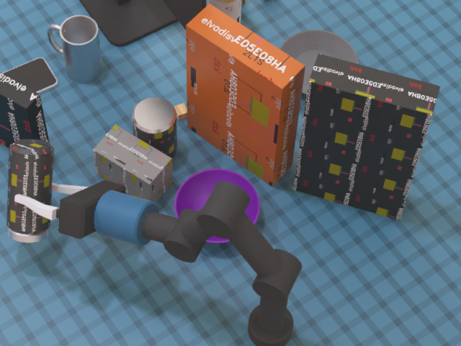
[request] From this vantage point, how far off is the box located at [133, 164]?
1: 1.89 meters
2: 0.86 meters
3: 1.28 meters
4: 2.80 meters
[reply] 1
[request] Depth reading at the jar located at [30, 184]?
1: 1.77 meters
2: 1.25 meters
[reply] 1
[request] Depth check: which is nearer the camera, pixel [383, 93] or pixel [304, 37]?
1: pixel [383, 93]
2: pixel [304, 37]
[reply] 1
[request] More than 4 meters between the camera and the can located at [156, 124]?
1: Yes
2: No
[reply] 2
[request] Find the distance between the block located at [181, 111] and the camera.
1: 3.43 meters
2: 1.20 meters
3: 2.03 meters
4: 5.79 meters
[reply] 3
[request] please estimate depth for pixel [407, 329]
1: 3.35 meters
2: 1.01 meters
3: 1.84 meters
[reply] 3
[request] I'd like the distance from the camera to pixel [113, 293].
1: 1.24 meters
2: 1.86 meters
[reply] 2
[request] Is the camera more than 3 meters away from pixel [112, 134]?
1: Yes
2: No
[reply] 2
